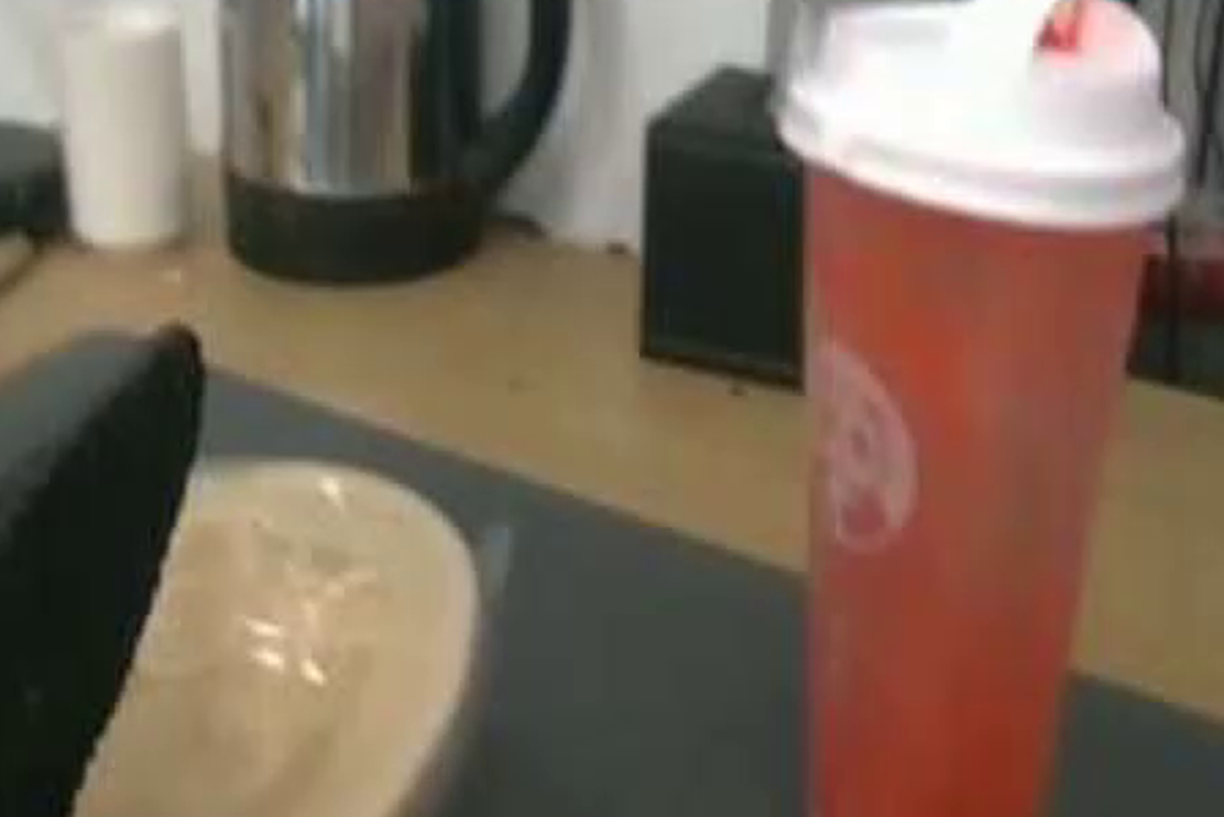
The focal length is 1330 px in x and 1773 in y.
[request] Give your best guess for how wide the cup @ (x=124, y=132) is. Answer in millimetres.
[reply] 71
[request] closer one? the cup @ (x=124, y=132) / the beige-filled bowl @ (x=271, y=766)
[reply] beige-filled bowl
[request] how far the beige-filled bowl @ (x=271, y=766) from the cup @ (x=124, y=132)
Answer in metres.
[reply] 0.459
